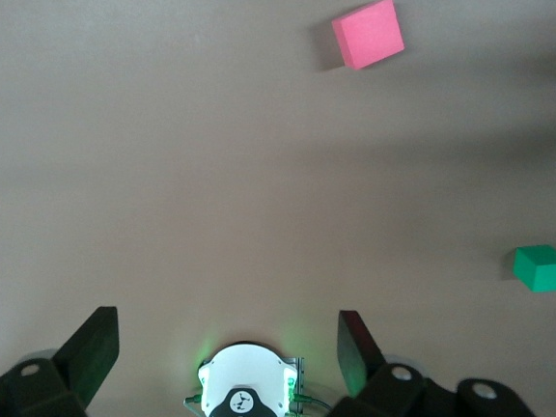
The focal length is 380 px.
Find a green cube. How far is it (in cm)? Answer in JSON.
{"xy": [535, 267], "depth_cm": 55.6}
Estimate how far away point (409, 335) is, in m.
0.672
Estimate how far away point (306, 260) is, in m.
0.616
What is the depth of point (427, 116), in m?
0.517
